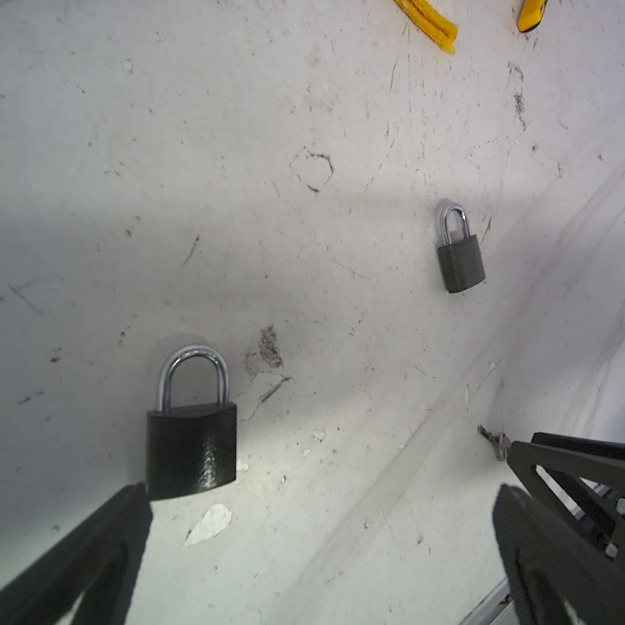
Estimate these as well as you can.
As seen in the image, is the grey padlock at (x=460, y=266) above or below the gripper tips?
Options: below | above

above

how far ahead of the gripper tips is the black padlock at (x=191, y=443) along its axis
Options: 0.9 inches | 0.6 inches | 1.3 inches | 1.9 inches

1.3 inches

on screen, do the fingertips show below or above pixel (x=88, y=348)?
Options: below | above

below

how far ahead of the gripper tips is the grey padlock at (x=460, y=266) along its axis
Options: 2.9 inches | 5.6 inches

5.6 inches

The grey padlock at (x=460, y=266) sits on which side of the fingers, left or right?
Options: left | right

right

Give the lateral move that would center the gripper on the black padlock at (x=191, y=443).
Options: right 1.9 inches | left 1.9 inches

left 1.9 inches

